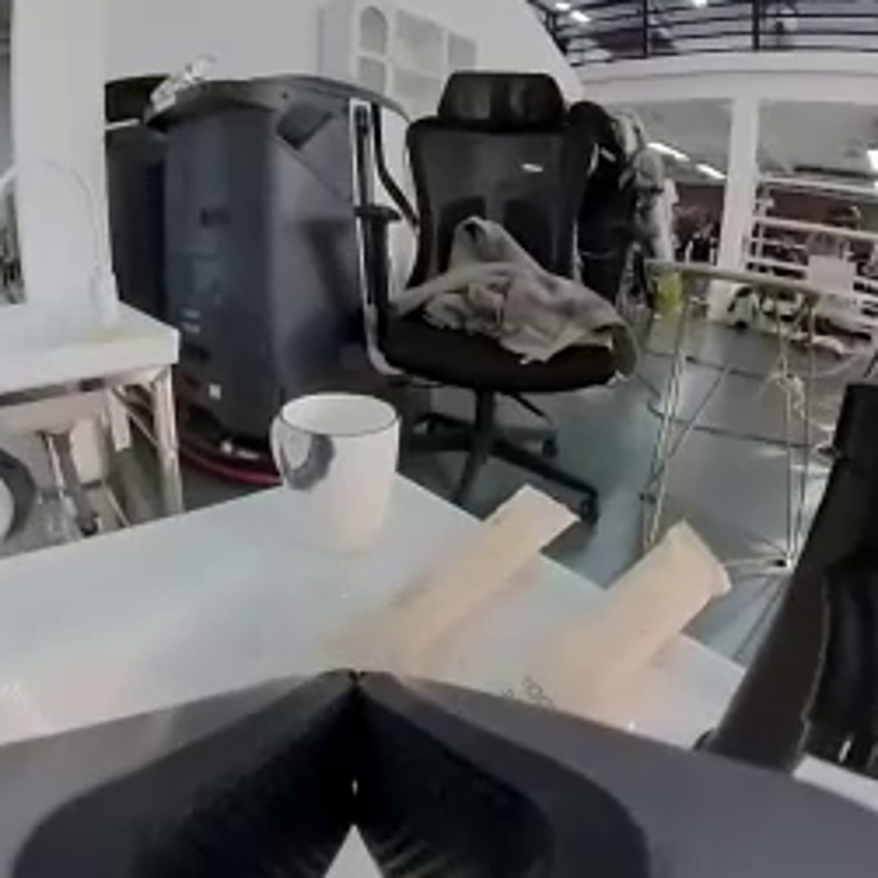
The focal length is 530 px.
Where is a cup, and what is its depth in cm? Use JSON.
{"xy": [334, 466], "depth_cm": 31.0}
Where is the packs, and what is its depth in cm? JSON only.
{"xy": [470, 575], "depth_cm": 30.1}
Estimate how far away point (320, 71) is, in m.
2.529
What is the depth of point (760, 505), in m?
1.394
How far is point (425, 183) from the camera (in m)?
1.434
